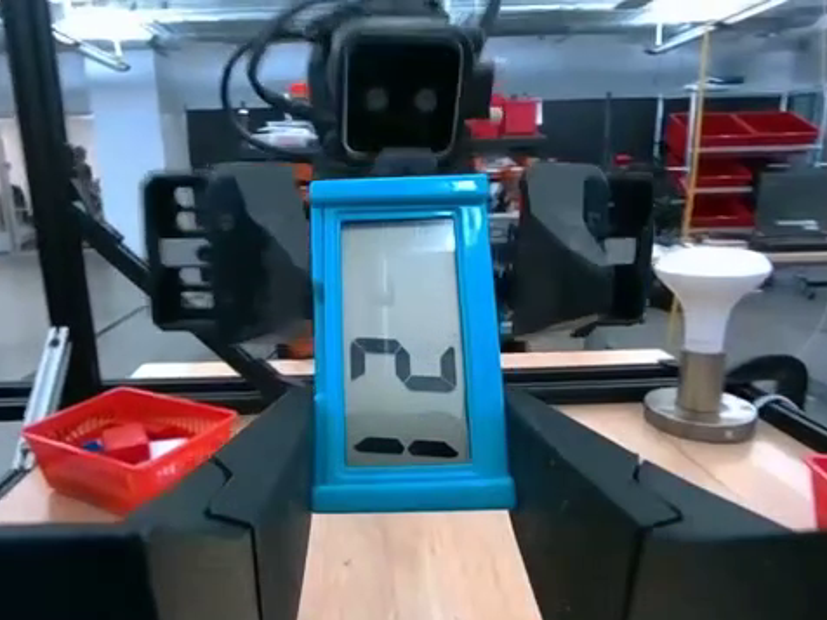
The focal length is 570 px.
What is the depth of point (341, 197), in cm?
10.7
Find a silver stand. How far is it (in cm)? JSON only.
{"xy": [692, 410], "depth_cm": 55.2}
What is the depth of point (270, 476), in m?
0.070
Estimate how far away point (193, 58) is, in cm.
438.5
